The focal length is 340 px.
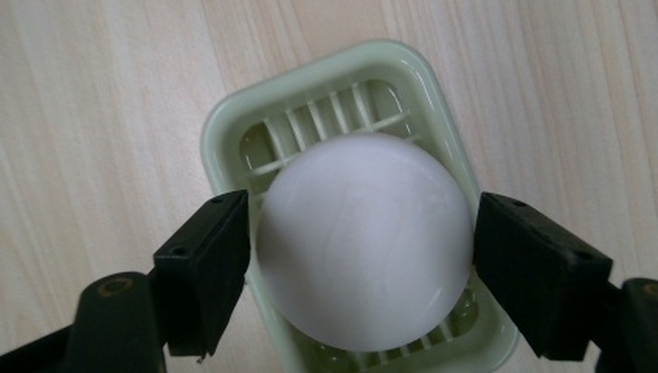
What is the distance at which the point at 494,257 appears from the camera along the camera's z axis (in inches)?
3.27

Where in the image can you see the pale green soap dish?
(235,131)

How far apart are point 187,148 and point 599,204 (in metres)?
0.18

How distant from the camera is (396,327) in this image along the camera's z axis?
0.306ft

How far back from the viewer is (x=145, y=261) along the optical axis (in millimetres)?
152

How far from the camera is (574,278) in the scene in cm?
6.1

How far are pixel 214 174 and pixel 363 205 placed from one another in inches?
2.11

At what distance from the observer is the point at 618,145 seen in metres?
0.14

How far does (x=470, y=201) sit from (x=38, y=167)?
0.18 m

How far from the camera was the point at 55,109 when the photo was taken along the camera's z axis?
5.92 inches

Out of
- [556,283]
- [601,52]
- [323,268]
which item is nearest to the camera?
[556,283]

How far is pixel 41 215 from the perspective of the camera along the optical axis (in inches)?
6.01

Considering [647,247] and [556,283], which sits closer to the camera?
[556,283]

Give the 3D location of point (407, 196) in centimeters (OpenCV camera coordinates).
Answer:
(2.1, 0.3, 9.1)

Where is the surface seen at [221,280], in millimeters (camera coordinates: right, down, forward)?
(-24, 21, 75)

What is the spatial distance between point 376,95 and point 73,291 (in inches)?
6.34

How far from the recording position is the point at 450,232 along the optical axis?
93mm

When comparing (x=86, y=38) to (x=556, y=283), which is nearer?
(x=556, y=283)
